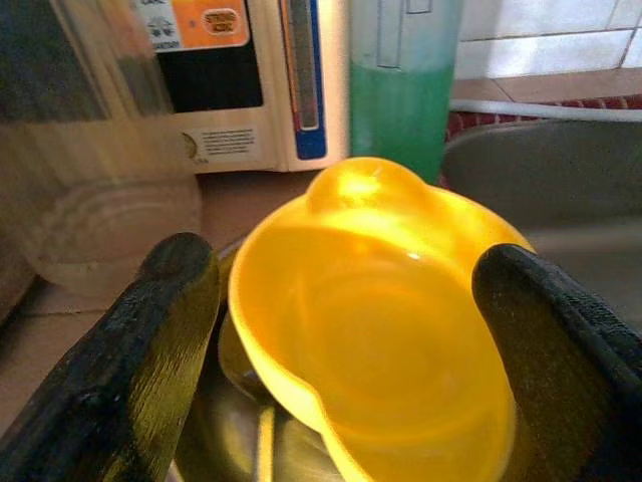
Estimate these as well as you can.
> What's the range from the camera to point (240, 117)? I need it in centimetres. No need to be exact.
23 cm
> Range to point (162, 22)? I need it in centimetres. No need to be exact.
20 cm
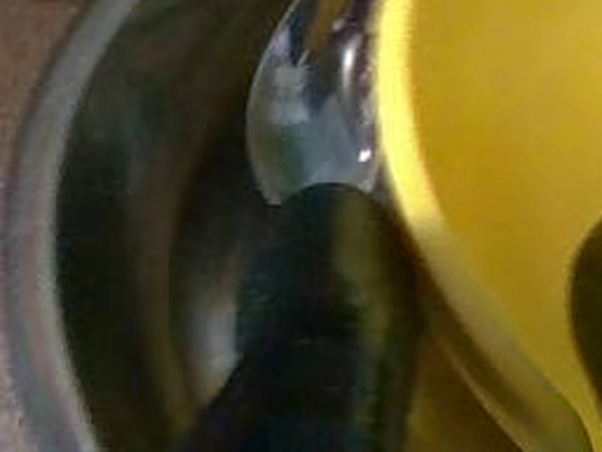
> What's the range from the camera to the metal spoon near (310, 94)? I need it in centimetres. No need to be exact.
13 cm
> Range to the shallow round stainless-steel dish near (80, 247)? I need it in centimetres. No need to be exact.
15 cm
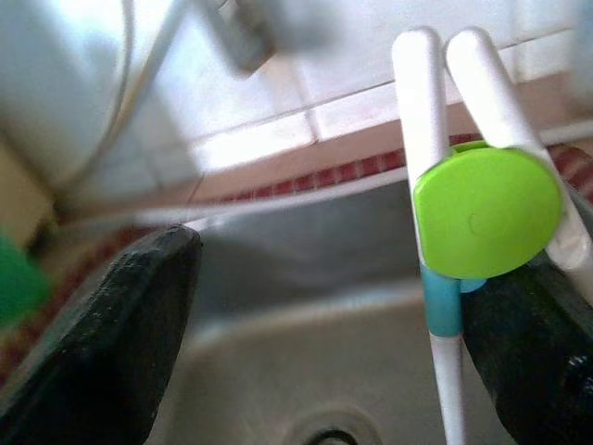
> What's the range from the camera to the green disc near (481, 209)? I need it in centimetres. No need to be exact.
7 cm
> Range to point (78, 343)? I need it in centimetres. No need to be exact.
5 cm
